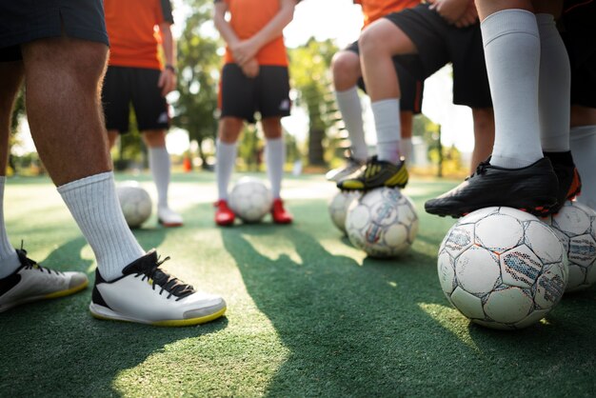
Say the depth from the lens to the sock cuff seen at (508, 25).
35.9in.

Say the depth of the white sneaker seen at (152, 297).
37.8in.

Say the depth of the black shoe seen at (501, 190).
36.3in.

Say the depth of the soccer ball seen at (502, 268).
32.8in.

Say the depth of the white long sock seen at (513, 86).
36.1in.

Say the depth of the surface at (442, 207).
39.0in.

